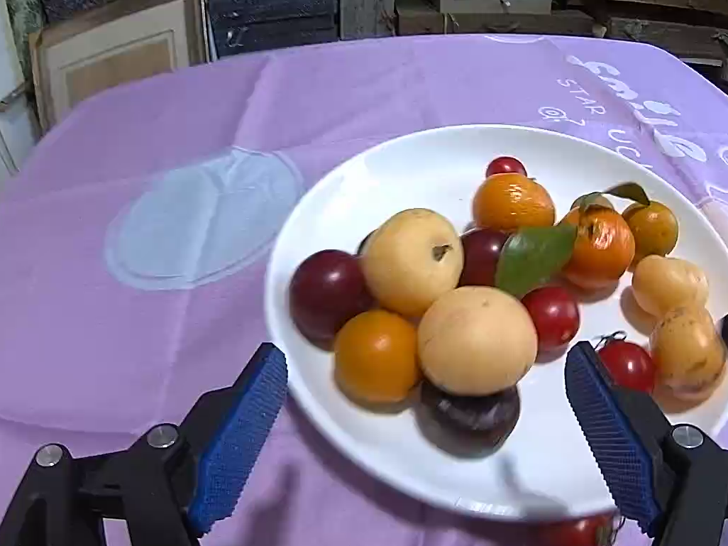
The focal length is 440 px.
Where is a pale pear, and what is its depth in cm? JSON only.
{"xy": [477, 340], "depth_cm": 15.1}
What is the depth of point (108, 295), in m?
0.236
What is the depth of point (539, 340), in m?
0.193
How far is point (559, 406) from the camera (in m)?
0.182
